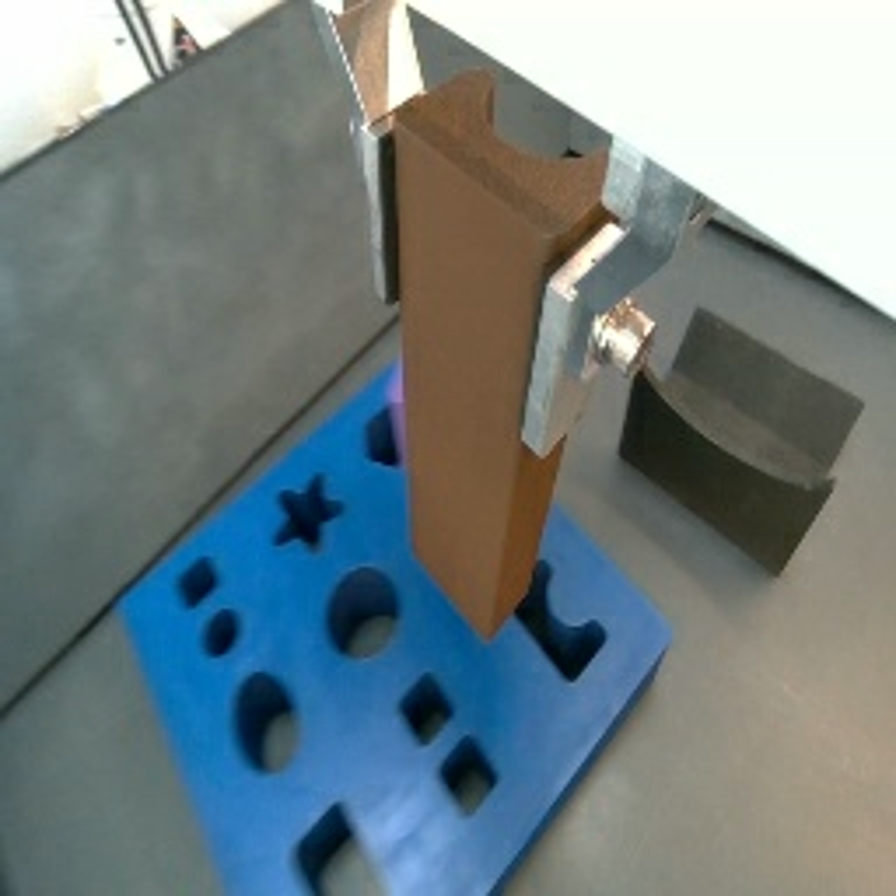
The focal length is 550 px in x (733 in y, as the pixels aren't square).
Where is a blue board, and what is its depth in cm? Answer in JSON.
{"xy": [313, 687], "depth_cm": 29.4}
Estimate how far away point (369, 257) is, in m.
0.486
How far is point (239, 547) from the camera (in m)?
0.340
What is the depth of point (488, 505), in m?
0.172
